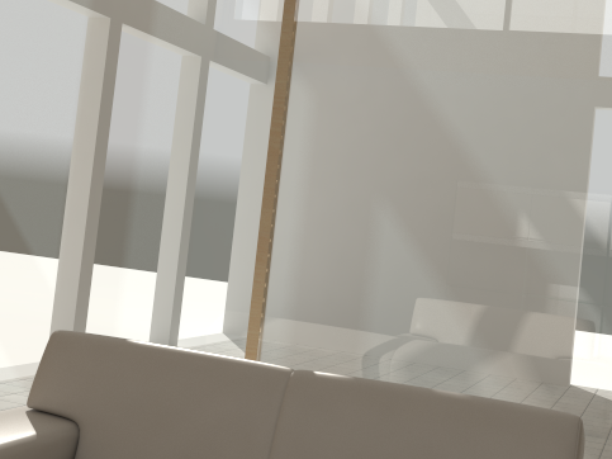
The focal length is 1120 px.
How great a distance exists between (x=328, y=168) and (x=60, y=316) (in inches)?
52.8

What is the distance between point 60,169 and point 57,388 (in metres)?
1.33

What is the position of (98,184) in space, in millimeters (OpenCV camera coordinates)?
(-883, -191, 4739)

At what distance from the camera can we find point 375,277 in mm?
4328

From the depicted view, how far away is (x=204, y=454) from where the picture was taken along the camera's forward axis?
3.53 m

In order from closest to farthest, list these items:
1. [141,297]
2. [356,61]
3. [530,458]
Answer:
1. [530,458]
2. [356,61]
3. [141,297]

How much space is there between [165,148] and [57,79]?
0.61 m

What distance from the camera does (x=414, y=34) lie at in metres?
4.30

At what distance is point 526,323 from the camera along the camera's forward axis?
415cm

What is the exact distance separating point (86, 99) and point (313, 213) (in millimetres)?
1145

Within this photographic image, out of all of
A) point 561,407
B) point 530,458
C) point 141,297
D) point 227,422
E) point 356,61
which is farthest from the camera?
point 141,297

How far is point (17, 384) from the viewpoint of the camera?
190 inches

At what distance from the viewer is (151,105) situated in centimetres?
467

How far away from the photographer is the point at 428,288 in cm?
427

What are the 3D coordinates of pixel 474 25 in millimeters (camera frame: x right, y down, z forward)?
(636, -768, 4232)

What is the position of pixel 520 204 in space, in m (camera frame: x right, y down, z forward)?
(0.78, -0.09, 4.17)

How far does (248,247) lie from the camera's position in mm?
4521

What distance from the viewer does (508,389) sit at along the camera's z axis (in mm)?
4167

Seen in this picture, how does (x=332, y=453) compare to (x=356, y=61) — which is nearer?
(x=332, y=453)

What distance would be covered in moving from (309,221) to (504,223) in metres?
0.75

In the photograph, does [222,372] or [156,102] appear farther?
[156,102]

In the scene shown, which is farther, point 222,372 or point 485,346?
point 485,346

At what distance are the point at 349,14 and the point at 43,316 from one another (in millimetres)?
1823
